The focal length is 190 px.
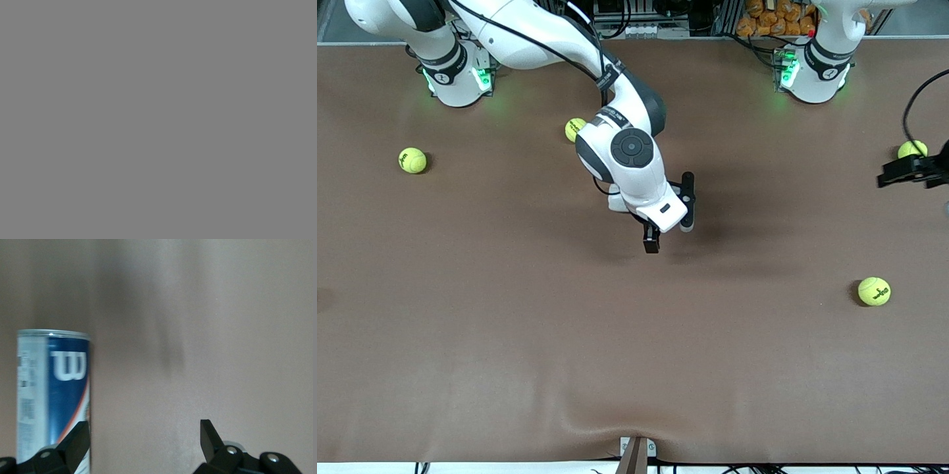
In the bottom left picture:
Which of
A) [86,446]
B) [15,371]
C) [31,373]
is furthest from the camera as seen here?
[15,371]

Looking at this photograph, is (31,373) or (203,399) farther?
(203,399)

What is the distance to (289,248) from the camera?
10.35 inches

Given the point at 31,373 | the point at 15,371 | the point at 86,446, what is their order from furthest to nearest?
the point at 15,371 > the point at 31,373 > the point at 86,446

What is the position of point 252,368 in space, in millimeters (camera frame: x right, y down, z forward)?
(132, 16, 261)

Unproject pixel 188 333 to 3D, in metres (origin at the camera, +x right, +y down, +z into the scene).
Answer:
(0.042, -0.032, 0.261)

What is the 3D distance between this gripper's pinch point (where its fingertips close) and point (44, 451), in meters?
0.078

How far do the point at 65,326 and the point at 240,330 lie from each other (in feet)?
0.793

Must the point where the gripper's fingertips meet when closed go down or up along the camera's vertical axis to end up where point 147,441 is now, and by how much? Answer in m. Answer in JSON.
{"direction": "down", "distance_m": 0.056}

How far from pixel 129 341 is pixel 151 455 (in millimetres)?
159

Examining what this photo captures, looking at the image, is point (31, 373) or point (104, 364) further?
point (104, 364)

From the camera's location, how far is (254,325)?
26.1 centimetres

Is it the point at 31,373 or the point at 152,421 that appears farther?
the point at 152,421

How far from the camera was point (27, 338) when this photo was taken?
19.7 centimetres

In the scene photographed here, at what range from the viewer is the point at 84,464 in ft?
0.792

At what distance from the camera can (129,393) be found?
0.259 m

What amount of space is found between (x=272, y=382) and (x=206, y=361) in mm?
97

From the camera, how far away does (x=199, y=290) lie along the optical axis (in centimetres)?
26.1

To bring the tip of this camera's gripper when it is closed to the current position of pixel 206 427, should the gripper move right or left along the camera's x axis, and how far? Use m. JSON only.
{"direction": "right", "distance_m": 0.047}

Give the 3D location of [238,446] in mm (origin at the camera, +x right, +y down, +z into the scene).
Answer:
(99, 108, 229)

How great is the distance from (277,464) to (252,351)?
7.60 inches

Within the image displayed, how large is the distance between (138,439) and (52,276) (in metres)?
0.255

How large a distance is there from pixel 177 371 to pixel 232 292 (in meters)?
0.134

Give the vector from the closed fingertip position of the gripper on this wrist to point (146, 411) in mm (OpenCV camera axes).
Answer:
(-5, 15, 95)

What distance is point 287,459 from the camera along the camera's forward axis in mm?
95

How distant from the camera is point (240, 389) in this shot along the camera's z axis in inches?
10.24

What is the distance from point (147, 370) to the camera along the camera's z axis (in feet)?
0.852
